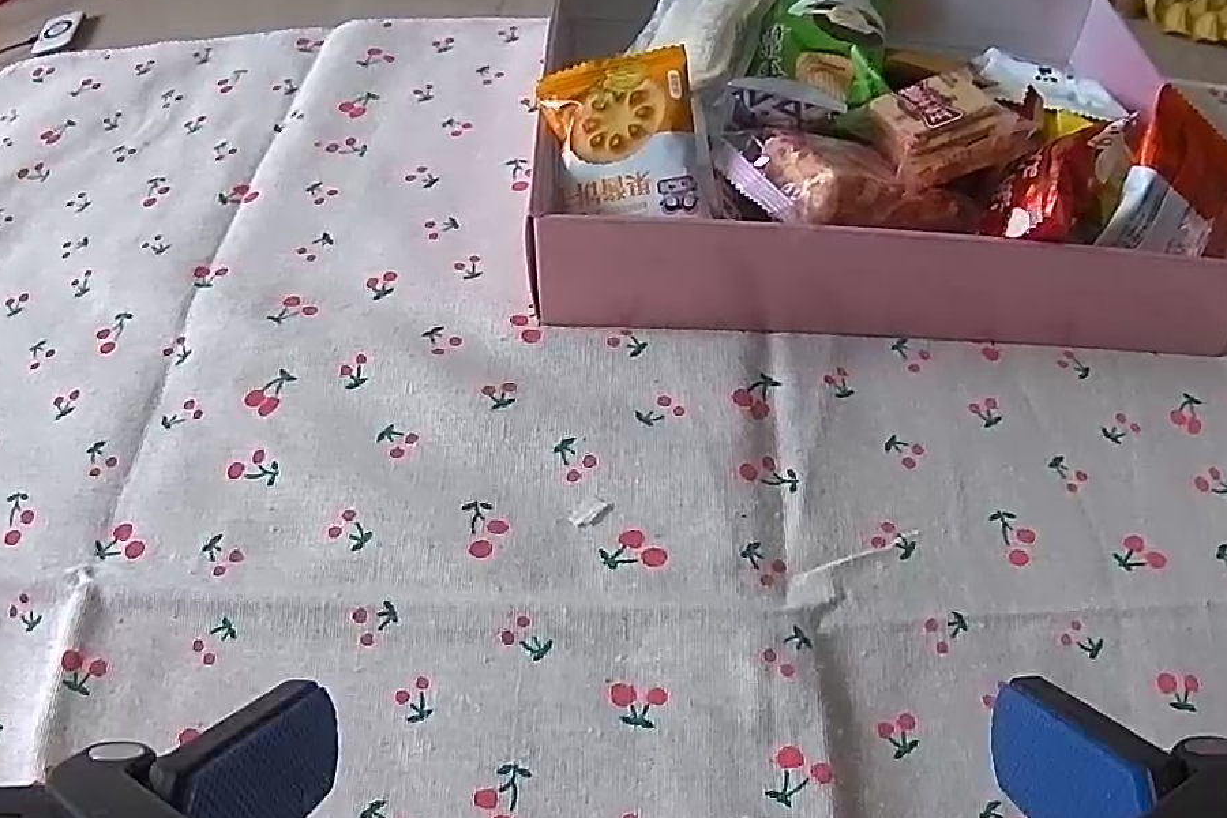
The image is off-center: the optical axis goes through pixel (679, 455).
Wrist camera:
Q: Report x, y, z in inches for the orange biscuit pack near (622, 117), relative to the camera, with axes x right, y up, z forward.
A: [-0.5, 4.0, 11.8]
